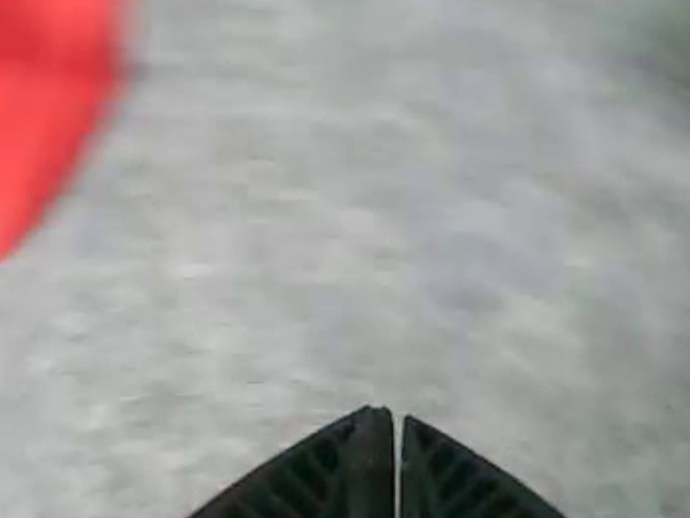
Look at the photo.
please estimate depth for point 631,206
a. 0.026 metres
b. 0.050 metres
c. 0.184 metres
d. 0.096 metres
c

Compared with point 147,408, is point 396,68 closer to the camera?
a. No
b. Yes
b

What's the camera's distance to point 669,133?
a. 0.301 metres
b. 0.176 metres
b

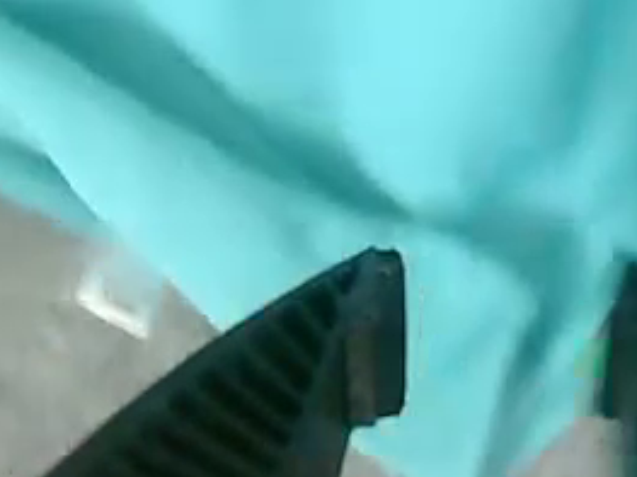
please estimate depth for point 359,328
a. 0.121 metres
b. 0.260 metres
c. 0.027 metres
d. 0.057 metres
a

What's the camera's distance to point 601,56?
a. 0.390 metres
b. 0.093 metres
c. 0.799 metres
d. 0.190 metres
d

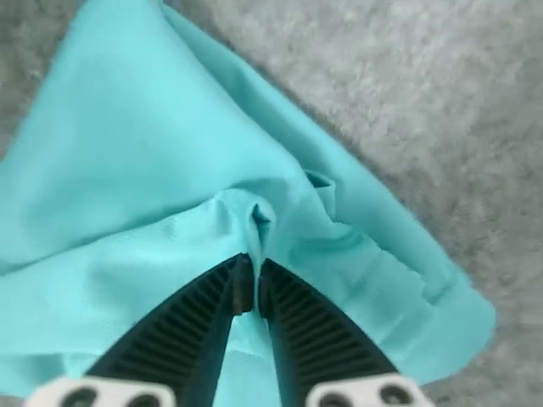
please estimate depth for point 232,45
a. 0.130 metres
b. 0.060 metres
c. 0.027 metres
a

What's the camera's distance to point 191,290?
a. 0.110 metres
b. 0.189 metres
a

